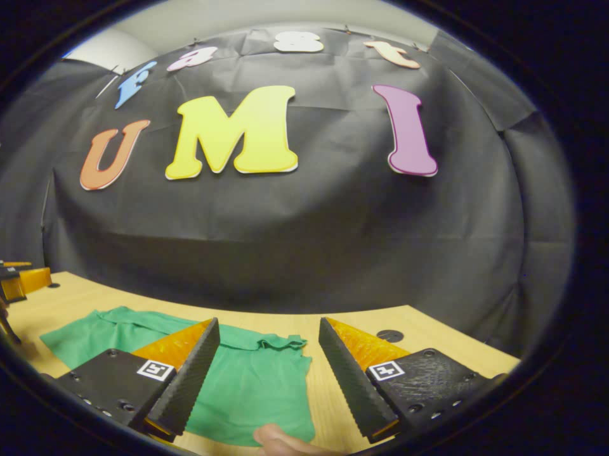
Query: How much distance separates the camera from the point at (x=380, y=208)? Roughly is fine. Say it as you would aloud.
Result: seventeen inches
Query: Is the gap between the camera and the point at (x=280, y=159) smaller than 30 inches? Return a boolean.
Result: true
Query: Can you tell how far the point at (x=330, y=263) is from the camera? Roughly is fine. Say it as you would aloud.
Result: seventeen inches
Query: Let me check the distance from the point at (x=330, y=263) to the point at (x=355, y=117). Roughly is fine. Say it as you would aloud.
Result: sixteen inches
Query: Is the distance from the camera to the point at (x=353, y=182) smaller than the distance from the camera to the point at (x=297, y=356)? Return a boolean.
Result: false
